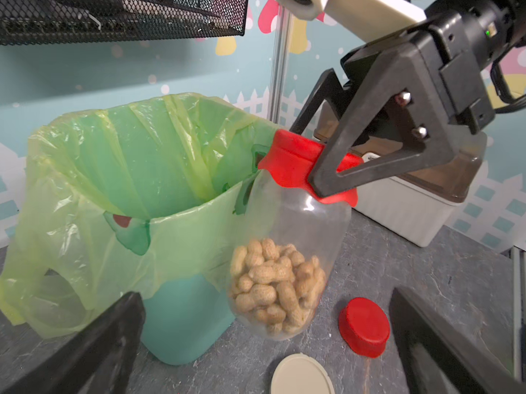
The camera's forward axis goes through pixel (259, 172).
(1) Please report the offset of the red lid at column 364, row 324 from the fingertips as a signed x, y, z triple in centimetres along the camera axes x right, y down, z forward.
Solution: (14.4, 16.0, 25.6)
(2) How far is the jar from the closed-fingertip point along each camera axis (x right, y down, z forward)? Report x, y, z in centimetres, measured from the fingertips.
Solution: (1.1, 0.8, 6.3)
